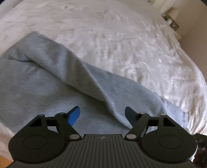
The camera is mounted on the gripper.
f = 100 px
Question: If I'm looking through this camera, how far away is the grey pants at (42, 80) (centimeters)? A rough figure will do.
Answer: 21cm

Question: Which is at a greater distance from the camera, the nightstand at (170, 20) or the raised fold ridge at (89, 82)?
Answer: the nightstand

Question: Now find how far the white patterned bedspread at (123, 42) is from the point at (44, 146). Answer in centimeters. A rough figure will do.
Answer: 42cm

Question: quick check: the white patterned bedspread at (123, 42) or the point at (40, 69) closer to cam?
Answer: the point at (40, 69)

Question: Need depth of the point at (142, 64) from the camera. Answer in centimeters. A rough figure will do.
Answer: 36cm

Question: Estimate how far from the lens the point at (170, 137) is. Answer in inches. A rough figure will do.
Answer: 2in

